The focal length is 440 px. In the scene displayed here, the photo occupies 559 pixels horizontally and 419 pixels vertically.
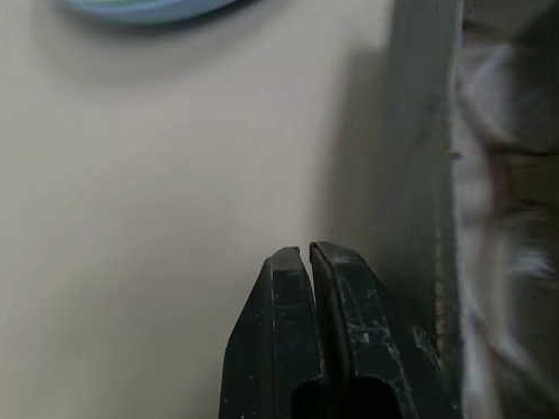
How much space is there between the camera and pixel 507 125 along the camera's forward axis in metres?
0.137

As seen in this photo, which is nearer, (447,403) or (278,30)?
(447,403)

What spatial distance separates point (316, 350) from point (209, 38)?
0.557 ft

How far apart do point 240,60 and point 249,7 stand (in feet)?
0.097

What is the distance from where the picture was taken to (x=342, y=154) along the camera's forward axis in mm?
161

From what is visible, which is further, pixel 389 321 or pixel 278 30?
pixel 278 30

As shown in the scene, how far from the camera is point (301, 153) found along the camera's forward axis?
0.167 m

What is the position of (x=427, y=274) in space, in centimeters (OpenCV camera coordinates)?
(2.7, 1.2, 8.2)

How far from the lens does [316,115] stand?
17.1 cm

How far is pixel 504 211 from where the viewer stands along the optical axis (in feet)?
0.425

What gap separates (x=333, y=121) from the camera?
168mm

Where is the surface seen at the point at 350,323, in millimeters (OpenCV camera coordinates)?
(11, 17, 68)

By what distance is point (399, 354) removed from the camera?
6.4 cm

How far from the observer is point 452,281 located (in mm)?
78

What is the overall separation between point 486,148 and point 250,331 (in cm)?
10.4

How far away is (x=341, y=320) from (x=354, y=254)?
0.018 metres

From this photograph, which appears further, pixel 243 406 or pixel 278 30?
pixel 278 30

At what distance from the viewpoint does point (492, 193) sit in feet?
0.436

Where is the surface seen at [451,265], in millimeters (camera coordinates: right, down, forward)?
(30, 10, 79)

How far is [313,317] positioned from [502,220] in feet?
0.279

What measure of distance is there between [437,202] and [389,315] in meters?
0.026
